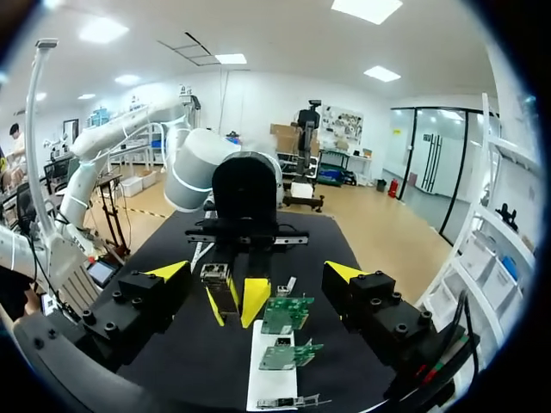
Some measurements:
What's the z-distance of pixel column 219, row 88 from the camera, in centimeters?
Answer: Approximately 360.0 centimeters.
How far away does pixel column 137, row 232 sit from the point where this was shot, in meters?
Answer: That's 1.646 meters.
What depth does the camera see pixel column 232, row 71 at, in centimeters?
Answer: Its depth is about 341.8 centimeters.
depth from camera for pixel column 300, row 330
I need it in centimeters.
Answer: It's roughly 29.5 centimeters from the lens.
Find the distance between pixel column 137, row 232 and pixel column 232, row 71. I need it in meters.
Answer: About 3.849 meters, straight-line.
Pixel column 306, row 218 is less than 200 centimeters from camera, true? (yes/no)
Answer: yes
